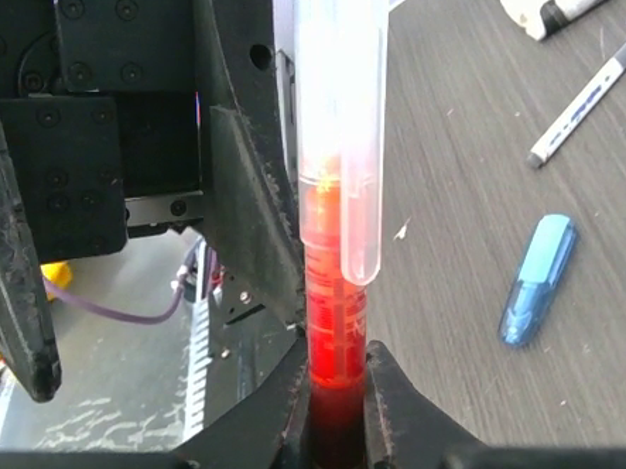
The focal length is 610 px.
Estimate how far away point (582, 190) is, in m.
0.40
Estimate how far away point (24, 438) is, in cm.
69.2
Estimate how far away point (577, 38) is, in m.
0.47
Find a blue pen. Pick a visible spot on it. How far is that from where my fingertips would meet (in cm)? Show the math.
Where the fingertips would meet: pixel (336, 351), depth ≈ 14.9 cm
Blue pen: pixel (544, 262), depth ≈ 37.4 cm
Ahead = object depth - fingertip depth = 37.4 - 14.9 = 22.5 cm
Right of the fingertips ≈ 12.3 cm
Down from the fingertips ≈ -2.7 cm
Total distance = √(ahead² + right² + down²) = √(22.5² + 12.3² + (-2.7)²) = 25.8 cm
